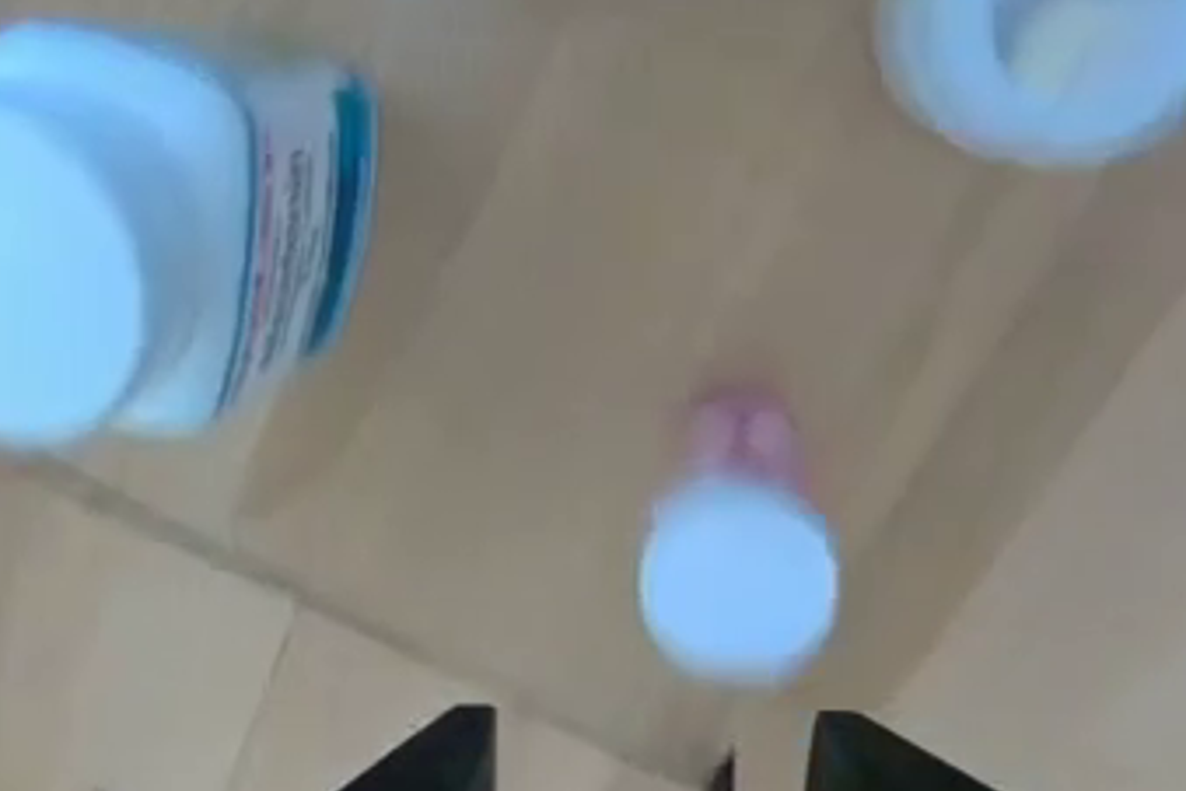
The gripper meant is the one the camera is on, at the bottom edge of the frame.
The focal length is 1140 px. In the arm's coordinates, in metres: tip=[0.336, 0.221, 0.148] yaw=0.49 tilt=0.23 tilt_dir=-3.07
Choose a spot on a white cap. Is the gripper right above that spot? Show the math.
White cap: at (739, 565)
Spot straight below the gripper: (700, 629)
Gap right in the image ≈ 0.005 m
Gap up in the image ≈ 0.009 m
Image right, in the arm's axes = (cos(yaw), sin(yaw)) = (cos(0.49), sin(0.49)) = (0.882, 0.471)
Image up, in the arm's axes = (-sin(yaw), cos(yaw)) = (-0.471, 0.882)
Move = gap right × image right + gap up × image up = 0.005 × (0.882, 0.471) + 0.009 × (-0.471, 0.882) = (0.000, 0.010) m
New position = tip + move = (0.336, 0.221) + (0.000, 0.010) = (0.336, 0.231) m
Distance to move = √(0.000² + 0.010²) = 0.010 m
Lined up (within 0.02 m)? 0.010 < 0.02, so yes
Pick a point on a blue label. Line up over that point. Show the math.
Blue label: at (292, 229)
Spot straight below the gripper: (700, 629)
Gap right in the image ≈ -0.063 m
Gap up in the image ≈ 0.053 m
Image right, in the arm's axes = (cos(yaw), sin(yaw)) = (cos(0.49), sin(0.49)) = (0.882, 0.471)
Image up, in the arm's axes = (-sin(yaw), cos(yaw)) = (-0.471, 0.882)
Move = gap right × image right + gap up × image up = -0.063 × (0.882, 0.471) + 0.053 × (-0.471, 0.882) = (-0.081, 0.017) m
New position = tip + move = (0.336, 0.221) + (-0.081, 0.017) = (0.255, 0.238) m
Distance to move = √((-0.081)² + 0.017²) = 0.083 m
Lined up before moving (within 0.02 m)? 0.083 ≥ 0.02, so no
